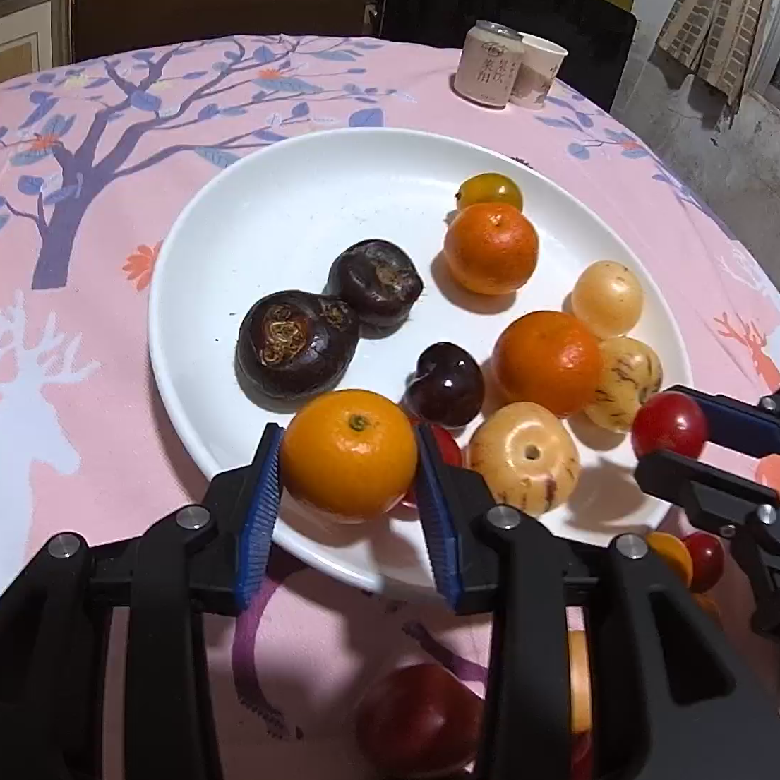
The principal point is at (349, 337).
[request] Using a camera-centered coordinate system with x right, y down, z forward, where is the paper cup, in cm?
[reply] (21.8, -30.6, 37.5)
